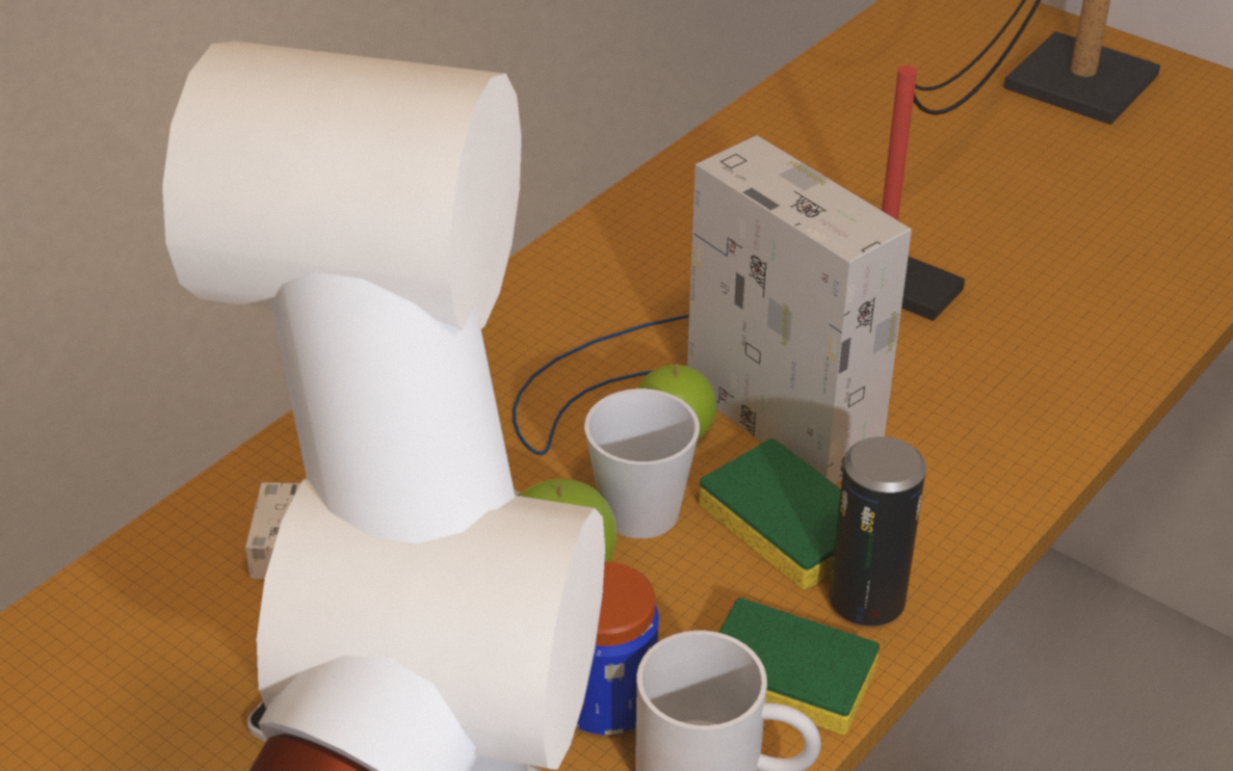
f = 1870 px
Under 210 centimeters from the camera, the can seen at (876, 530)? (yes/no) yes
Depth to the sponge seen at (777, 509), please. Use centimetres. 133 centimeters
The cup seen at (642, 438): more than 190 centimeters from the lens or not? (yes/no) no
In this picture, how far from the camera is point (578, 161) in centimetres? 302 centimeters
How far is the can seen at (876, 530) to the sponge seen at (777, 509) in centimetres? 13 centimeters
